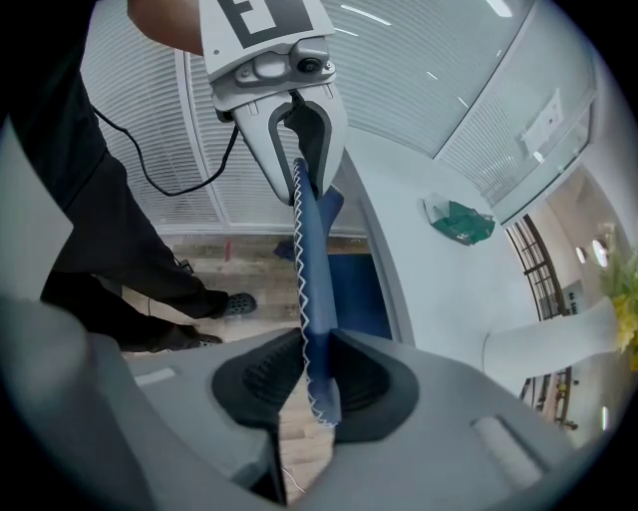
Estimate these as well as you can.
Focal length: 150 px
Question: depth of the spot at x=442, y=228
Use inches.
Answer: 10.4 inches.

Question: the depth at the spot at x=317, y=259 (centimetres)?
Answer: 12.0 centimetres.

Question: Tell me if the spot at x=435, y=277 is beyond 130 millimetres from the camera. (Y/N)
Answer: Y.

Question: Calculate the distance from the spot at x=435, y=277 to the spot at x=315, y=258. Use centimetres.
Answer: 21.6 centimetres.

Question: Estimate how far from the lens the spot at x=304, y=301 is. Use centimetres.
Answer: 10.8 centimetres.

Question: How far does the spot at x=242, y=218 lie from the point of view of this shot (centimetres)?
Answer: 90.1 centimetres.

